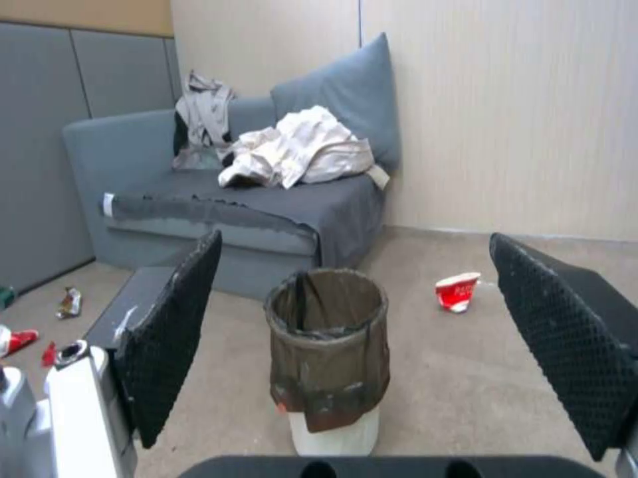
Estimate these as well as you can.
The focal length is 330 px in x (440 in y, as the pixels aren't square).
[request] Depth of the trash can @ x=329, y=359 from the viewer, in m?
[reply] 0.551m
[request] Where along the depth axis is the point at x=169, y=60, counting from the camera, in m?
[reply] 2.077m
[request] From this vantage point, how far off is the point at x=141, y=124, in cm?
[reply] 179.0cm
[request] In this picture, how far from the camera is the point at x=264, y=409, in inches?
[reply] 32.1in
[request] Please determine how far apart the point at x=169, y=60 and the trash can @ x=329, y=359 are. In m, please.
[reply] 2.083m
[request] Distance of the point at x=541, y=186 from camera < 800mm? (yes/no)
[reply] No
